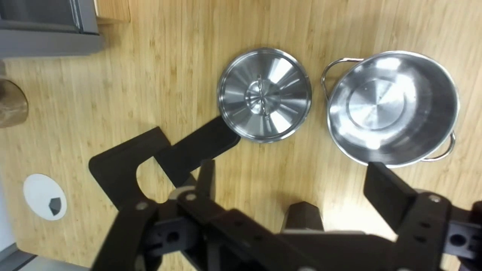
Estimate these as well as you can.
Tell me if the shiny lid would slide into a 30 cm opening without touching the sides. (Y/N)

Y

What distance separates the silver pot near column 376, row 150 from the shiny lid near column 276, row 113?

12.6 cm

What's the z-distance of the silver pot from the camera?

31.9 cm

